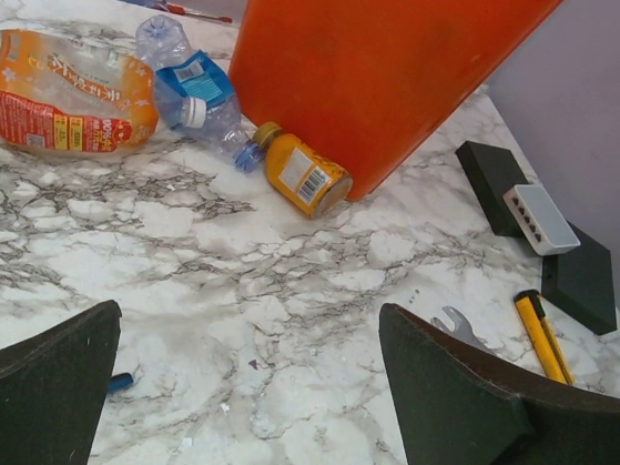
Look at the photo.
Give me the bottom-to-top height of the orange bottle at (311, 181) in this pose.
66 mm
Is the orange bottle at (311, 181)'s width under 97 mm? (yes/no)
yes
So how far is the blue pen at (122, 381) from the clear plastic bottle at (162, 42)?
364 mm
